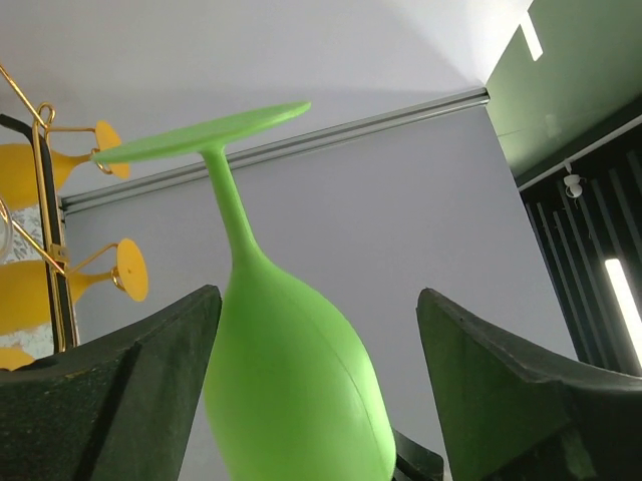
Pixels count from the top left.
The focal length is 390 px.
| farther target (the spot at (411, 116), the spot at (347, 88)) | The spot at (411, 116). |
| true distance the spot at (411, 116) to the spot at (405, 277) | 35 cm. |
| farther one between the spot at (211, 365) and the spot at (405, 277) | The spot at (405, 277). |
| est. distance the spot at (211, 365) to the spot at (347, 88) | 65 cm. |
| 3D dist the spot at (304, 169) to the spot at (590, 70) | 180 cm. |
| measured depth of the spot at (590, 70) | 186 cm. |
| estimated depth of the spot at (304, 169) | 86 cm. |
